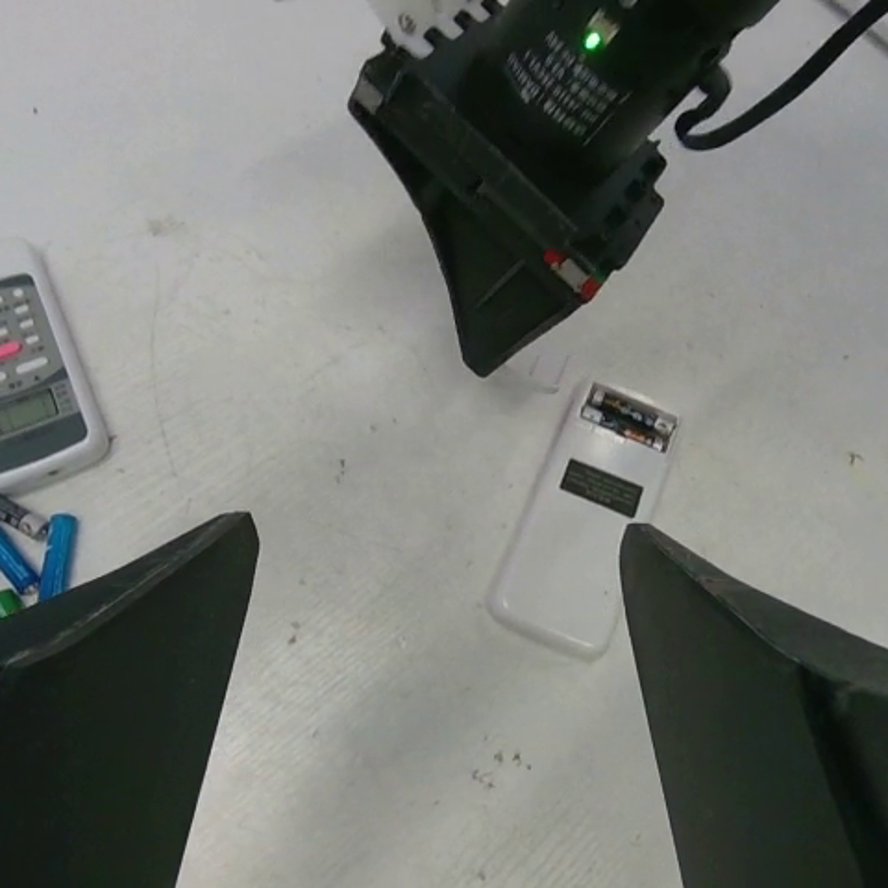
Prompt: Suppose the arm on whichever side of the frame is closer handles the white remote control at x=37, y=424. Is that the right-side arm? Return JSON.
Response: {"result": "no"}

Prompt: Suppose you stand behind the camera facing the same way. Which shoulder, right or left, is the white remote control farther from? Return JSON.
Response: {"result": "right"}

